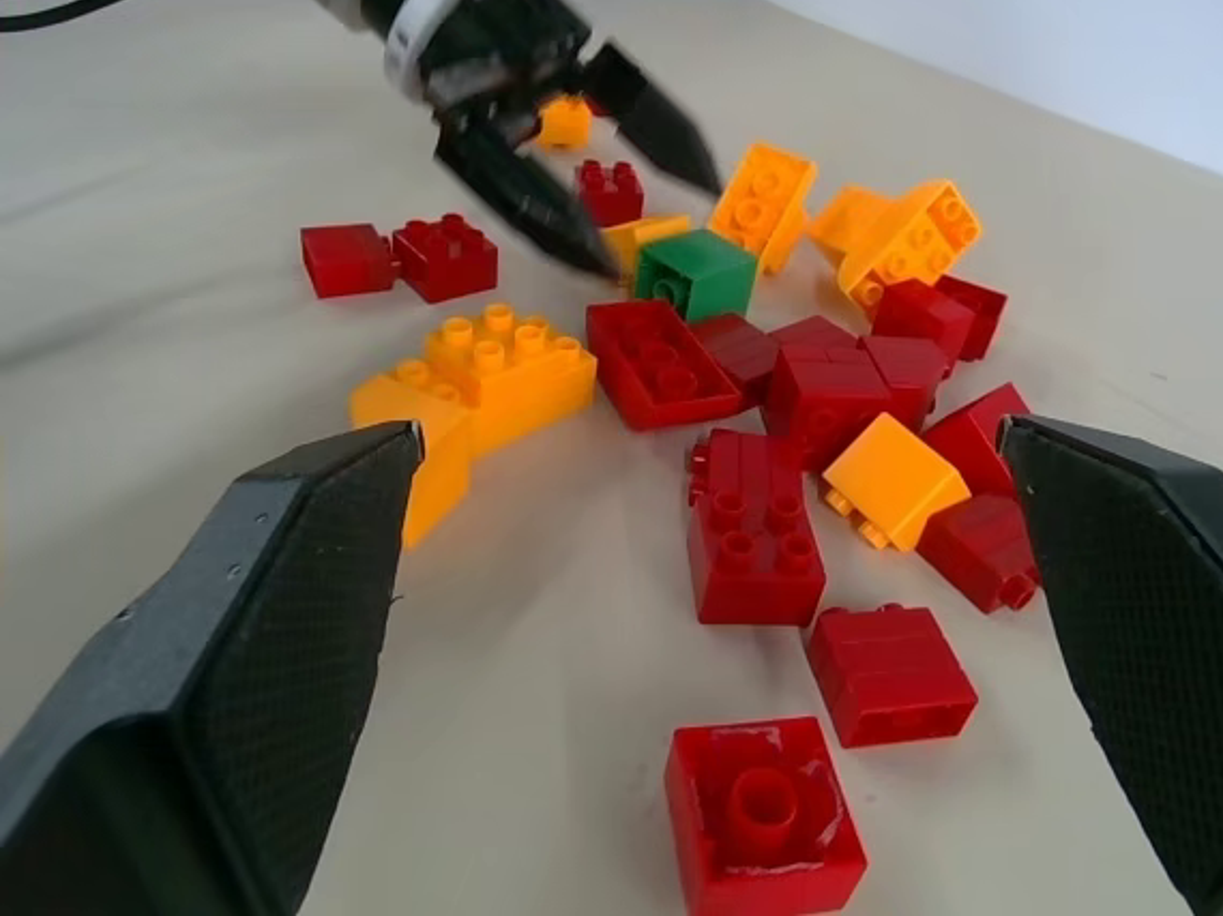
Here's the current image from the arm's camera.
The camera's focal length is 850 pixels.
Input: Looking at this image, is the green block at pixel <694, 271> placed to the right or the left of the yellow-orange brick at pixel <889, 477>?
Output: left
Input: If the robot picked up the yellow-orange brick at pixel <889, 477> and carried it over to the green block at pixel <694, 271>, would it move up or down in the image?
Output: up
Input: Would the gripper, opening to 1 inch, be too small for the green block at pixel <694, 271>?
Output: yep
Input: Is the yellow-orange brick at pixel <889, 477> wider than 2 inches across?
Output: nope
